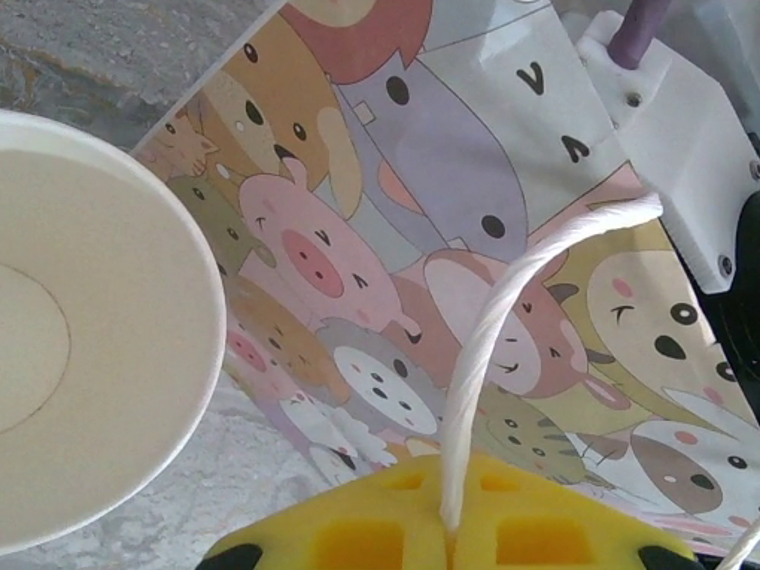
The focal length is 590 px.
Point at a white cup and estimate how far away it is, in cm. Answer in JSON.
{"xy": [91, 302], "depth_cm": 19.6}
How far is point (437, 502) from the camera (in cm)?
7.3
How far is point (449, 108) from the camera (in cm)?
11.3
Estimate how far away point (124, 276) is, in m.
0.172
